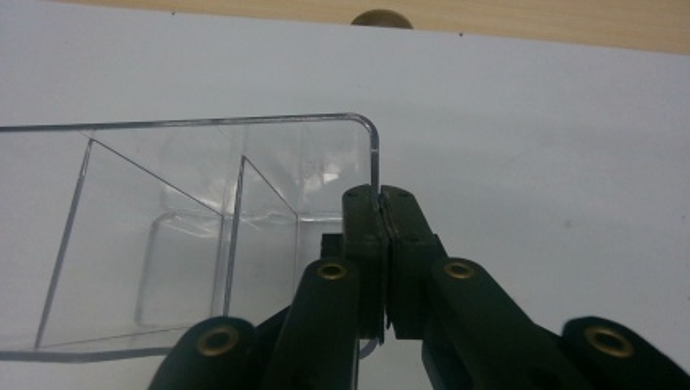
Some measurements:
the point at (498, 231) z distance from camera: 18.5 centimetres
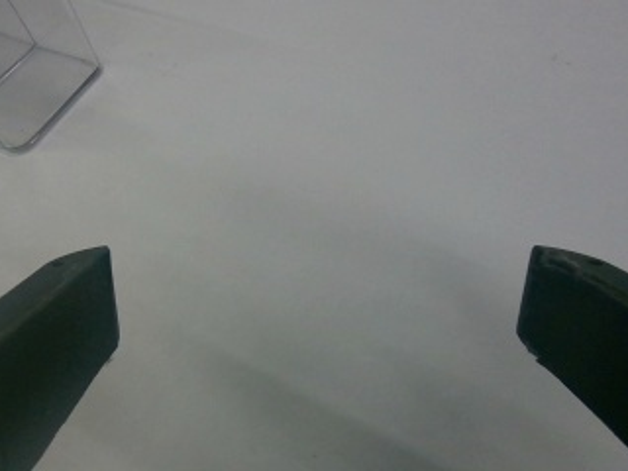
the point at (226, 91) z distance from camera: 18.4 centimetres
